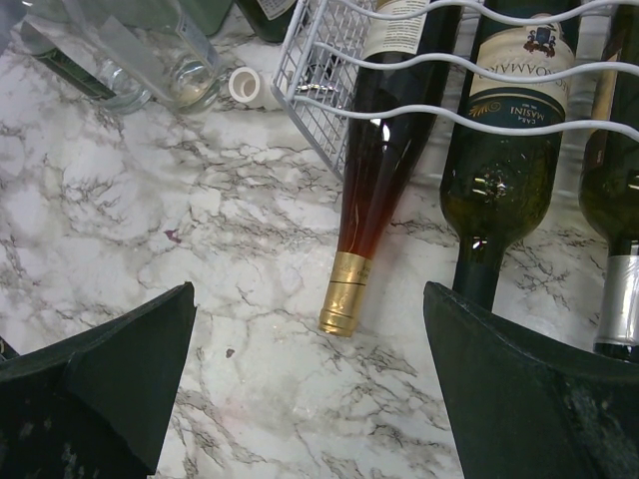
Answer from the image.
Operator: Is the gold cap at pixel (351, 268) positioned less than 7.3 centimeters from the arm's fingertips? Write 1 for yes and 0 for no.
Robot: 0
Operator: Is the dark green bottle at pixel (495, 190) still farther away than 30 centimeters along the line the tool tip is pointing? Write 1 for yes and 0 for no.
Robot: 0
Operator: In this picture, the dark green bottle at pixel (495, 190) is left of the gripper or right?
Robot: right
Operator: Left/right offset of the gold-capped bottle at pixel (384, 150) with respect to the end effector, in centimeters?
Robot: Roughly 5.4 centimeters to the right for the gold-capped bottle at pixel (384, 150).
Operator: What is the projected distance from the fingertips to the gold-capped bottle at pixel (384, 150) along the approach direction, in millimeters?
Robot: 165 millimeters in the pointing direction.
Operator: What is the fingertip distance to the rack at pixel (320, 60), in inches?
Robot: 12.5 inches.
